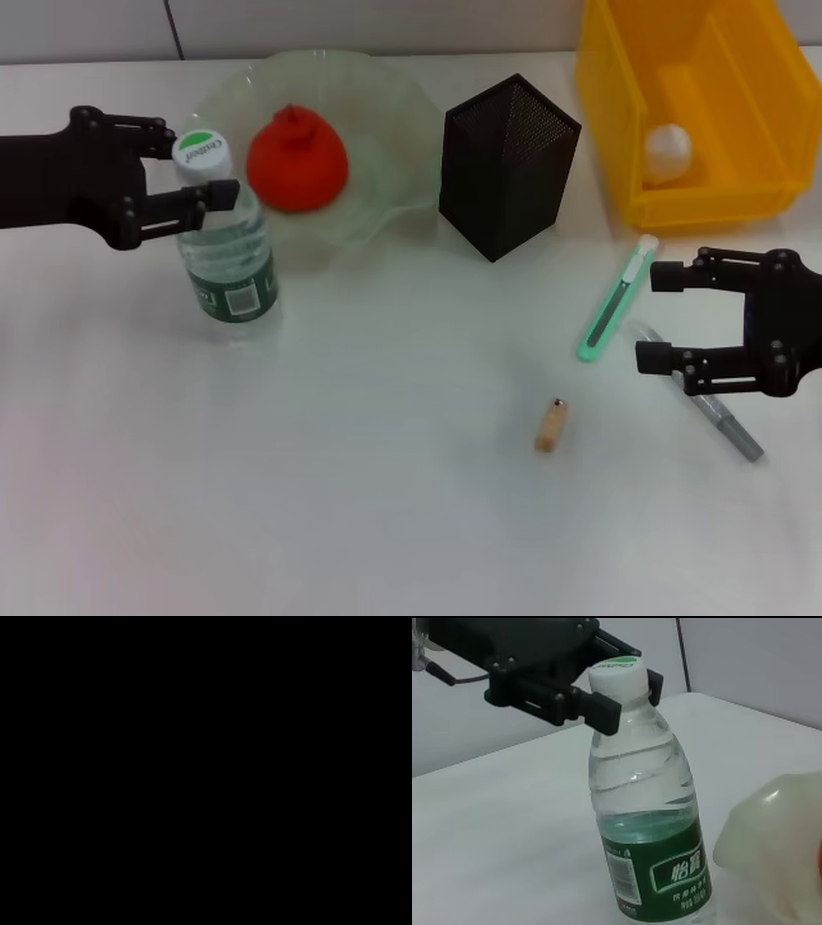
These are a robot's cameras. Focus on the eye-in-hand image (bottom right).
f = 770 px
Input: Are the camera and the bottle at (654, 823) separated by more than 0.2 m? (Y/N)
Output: Y
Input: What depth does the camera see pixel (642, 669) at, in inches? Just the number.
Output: 17.4
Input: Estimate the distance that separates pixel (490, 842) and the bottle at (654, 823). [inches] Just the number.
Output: 10.8
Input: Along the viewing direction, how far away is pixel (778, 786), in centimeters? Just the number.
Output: 55.0
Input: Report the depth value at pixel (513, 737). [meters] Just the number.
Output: 0.970
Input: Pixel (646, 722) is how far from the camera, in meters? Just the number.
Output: 0.453
